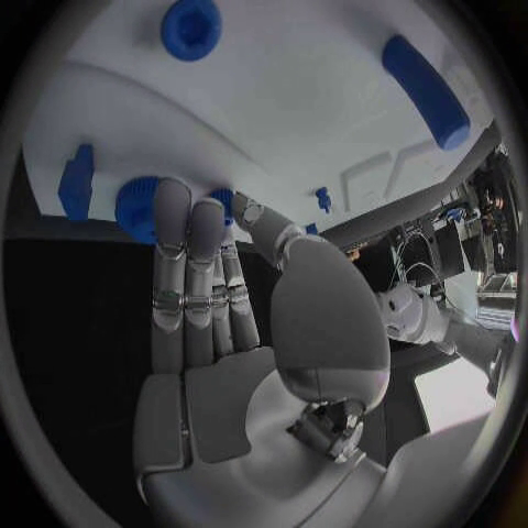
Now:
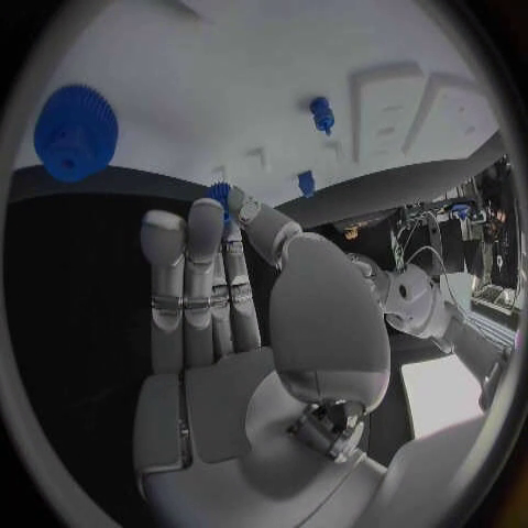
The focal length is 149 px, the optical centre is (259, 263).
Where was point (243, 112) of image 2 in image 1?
[274, 203]
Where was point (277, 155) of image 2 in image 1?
[291, 219]
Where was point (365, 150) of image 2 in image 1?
[354, 205]
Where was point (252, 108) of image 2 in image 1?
[279, 200]
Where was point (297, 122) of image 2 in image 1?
[306, 202]
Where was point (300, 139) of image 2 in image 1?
[308, 209]
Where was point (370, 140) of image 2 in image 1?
[356, 200]
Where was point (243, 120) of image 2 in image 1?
[273, 206]
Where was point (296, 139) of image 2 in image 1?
[305, 210]
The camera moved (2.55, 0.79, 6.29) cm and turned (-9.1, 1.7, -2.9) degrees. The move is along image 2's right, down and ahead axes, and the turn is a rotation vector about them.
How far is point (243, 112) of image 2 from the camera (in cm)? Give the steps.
Same point in image 1: (274, 203)
Lens distortion: too large to triangulate
Depth by eye ≈ 8.1 cm
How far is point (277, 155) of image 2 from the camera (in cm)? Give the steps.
Same point in image 1: (291, 219)
Lens distortion: too large to triangulate
Depth by eye ≈ 13.7 cm
